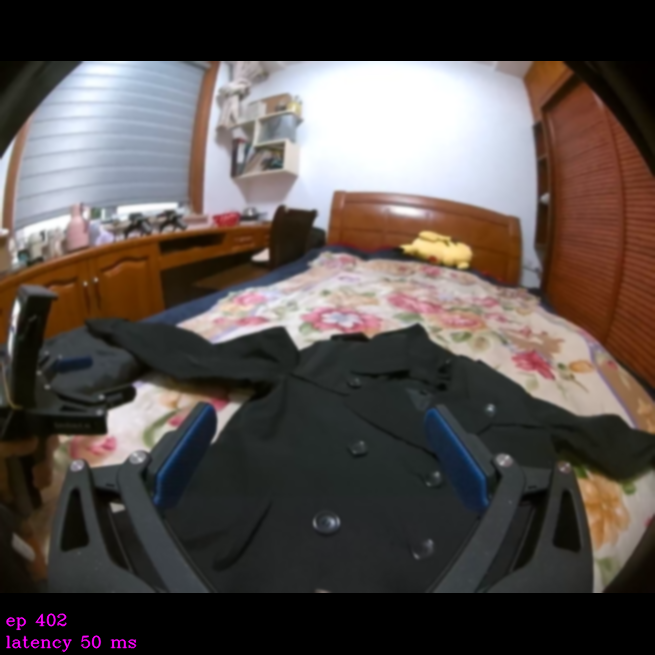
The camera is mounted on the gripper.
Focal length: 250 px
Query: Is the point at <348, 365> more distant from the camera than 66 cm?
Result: No.
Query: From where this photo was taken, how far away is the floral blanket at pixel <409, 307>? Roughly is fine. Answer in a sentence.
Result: The floral blanket at pixel <409, 307> appears at a camera distance of 81 cm.
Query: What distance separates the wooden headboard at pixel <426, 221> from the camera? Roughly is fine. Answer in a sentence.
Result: The camera sees the wooden headboard at pixel <426, 221> at a depth of 153 cm.
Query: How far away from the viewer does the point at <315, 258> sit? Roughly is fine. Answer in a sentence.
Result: The point at <315, 258> has a depth from the camera of 150 cm.
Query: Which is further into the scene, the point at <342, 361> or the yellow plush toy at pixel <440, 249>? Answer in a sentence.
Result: Of the point at <342, 361> and the yellow plush toy at pixel <440, 249>, the one with the larger depth is the yellow plush toy at pixel <440, 249>.
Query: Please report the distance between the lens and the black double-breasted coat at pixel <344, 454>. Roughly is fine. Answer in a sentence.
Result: The estimated depth of the black double-breasted coat at pixel <344, 454> from the camera is 26 cm.
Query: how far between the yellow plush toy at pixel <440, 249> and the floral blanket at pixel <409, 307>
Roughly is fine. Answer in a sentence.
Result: The distance separating the yellow plush toy at pixel <440, 249> and the floral blanket at pixel <409, 307> is roughly 81 cm.
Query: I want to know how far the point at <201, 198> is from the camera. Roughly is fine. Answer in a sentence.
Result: In this image, the depth of the point at <201, 198> is roughly 156 cm.
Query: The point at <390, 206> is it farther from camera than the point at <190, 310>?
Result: Yes.
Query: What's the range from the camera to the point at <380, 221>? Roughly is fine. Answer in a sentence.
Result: The point at <380, 221> is at a depth of 164 cm.
